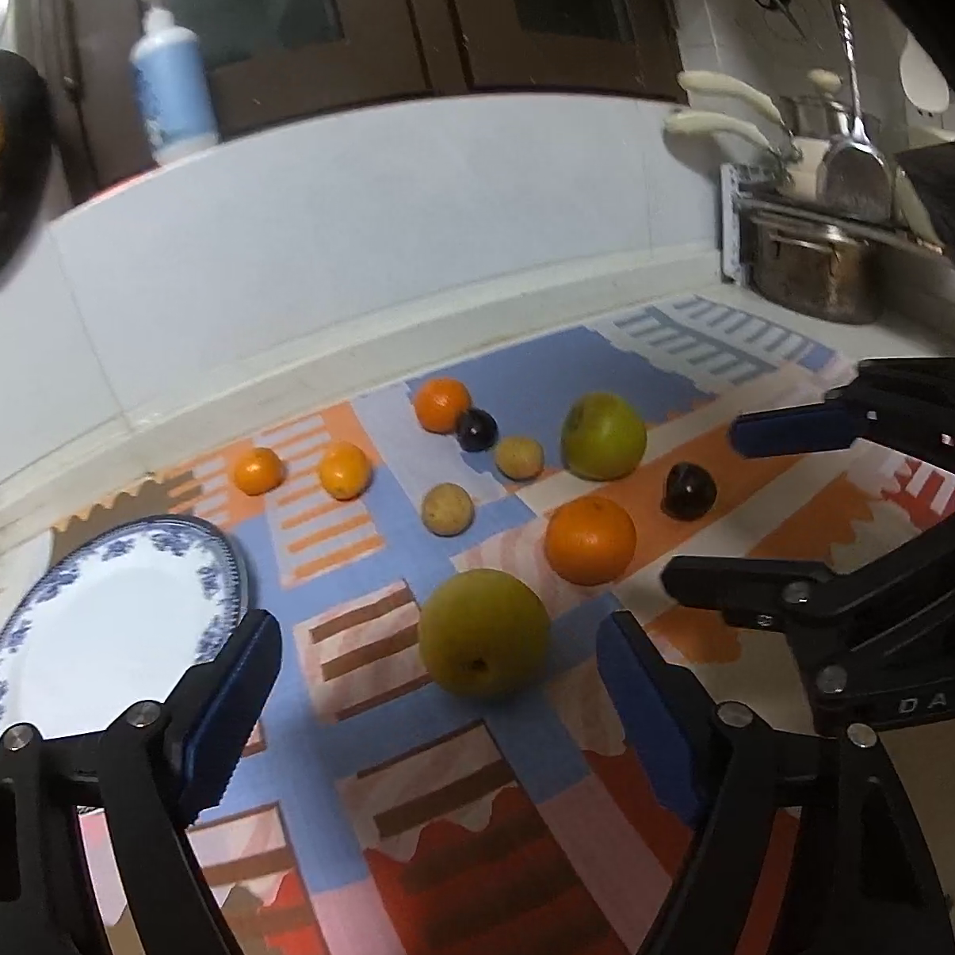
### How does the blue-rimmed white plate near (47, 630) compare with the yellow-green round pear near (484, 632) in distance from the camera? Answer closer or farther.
farther

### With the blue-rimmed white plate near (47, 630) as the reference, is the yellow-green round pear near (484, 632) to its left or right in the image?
right

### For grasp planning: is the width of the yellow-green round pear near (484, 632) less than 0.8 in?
no

